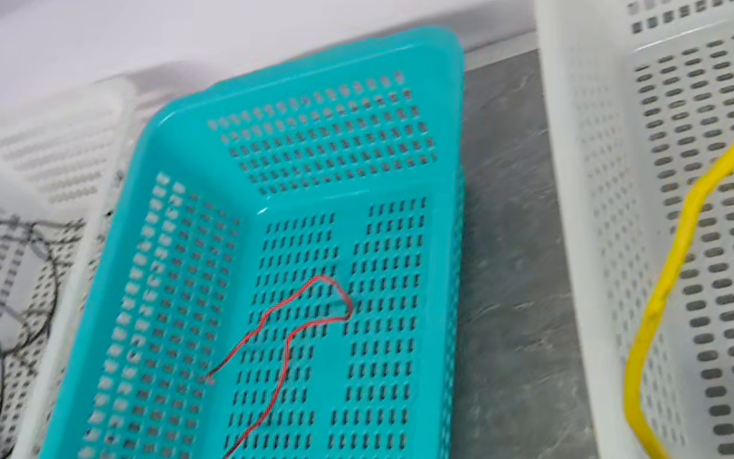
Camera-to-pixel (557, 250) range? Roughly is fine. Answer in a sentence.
That's 389 mm.
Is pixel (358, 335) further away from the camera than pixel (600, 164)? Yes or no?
yes
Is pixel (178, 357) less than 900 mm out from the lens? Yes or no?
yes
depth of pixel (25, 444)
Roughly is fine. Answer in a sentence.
Its depth is about 399 mm.
